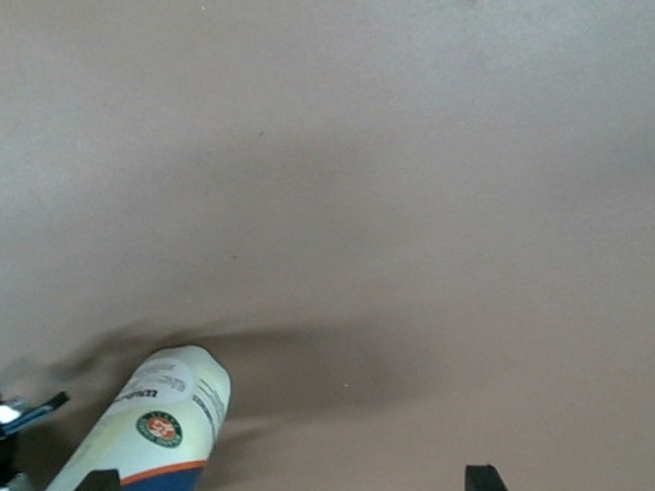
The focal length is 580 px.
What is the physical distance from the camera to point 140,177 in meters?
0.416

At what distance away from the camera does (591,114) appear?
1.286 ft

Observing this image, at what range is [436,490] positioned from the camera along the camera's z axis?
1.558 feet

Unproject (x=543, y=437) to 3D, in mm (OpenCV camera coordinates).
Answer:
(174, 155, 458)

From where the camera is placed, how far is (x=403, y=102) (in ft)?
1.297

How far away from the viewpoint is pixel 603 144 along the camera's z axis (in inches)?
15.62

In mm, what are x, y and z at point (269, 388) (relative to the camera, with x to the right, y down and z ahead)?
(-46, 113, 456)

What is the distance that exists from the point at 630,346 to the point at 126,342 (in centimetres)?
38.7

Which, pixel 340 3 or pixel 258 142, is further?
pixel 258 142

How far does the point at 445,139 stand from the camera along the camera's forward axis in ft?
1.313

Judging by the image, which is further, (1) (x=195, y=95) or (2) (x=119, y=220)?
(2) (x=119, y=220)

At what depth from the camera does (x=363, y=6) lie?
0.381 meters

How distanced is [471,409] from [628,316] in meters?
0.138

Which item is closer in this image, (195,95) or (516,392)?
(195,95)

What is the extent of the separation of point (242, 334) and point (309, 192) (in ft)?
0.402

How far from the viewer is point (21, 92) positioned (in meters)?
0.403

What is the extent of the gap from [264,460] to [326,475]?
5.3 centimetres

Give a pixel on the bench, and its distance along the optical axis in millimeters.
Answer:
(450, 129), 398 millimeters
